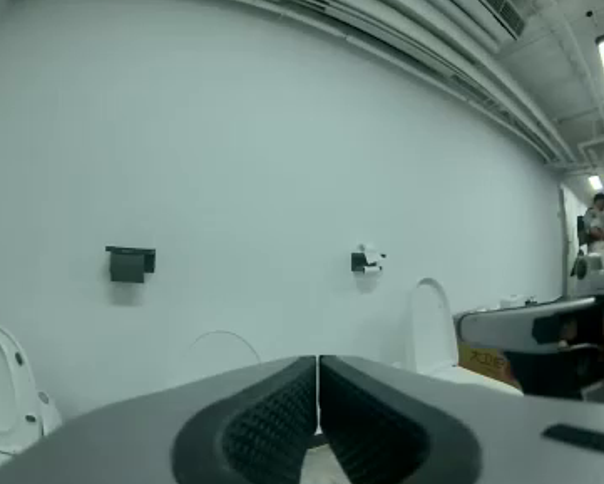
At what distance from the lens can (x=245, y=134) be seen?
1.147 metres

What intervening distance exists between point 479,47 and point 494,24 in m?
0.205

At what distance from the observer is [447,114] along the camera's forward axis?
5.982 ft

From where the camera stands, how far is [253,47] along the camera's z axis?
116.4cm

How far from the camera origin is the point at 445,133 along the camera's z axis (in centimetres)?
178.5

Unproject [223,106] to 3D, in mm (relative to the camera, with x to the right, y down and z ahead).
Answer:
(-390, -658, 1104)

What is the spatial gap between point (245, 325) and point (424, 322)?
3.085 feet

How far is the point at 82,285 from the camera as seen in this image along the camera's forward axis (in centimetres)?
85.6

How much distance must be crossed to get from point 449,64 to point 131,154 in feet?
7.516

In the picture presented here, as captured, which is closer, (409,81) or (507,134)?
(409,81)

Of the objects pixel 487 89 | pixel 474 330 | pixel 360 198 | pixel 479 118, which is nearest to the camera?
pixel 474 330

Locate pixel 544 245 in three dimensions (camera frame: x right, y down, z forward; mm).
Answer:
(3485, 95, 2734)

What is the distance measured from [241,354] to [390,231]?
1.092 m

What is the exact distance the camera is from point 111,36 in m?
0.862

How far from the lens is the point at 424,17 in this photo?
1116 millimetres

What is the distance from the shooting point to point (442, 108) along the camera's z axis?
1802 mm

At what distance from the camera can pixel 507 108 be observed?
6.035 ft

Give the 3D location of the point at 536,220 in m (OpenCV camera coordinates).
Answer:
(3.155, -0.257, 2.606)

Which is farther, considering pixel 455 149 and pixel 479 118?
pixel 479 118

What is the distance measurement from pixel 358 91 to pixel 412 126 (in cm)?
49.4

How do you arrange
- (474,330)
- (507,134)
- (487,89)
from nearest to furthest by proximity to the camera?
(474,330)
(487,89)
(507,134)

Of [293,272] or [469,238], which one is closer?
[293,272]

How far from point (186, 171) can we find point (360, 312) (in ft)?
3.784
